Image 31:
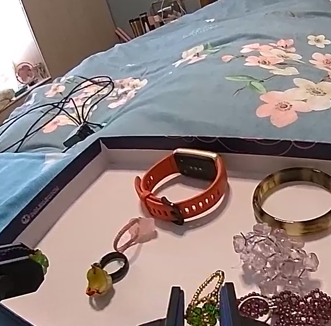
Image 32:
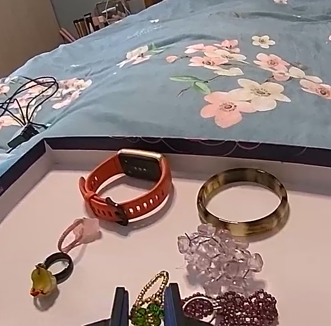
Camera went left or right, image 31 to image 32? Right.
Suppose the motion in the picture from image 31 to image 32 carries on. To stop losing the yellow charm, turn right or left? Left.
